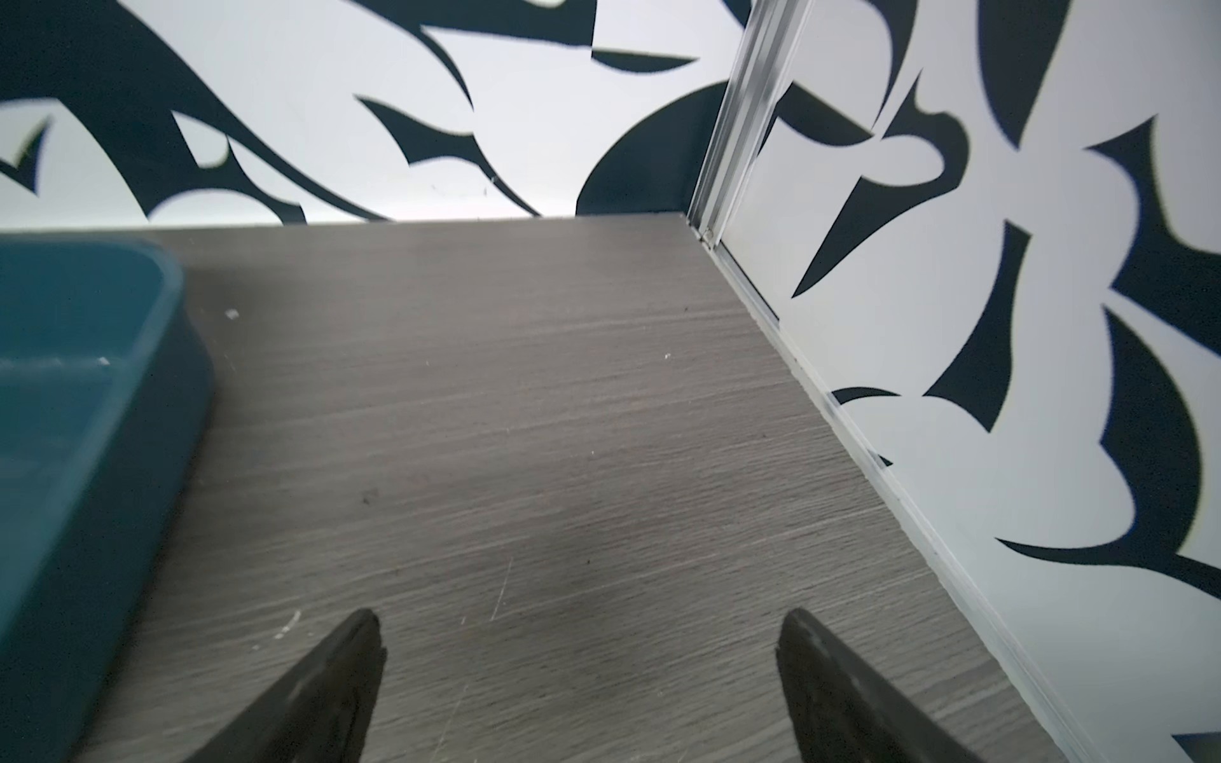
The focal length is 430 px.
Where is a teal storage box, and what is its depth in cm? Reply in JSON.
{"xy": [103, 356], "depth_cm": 24.2}
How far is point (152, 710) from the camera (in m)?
0.165
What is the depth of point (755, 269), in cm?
46.2
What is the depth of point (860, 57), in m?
0.327
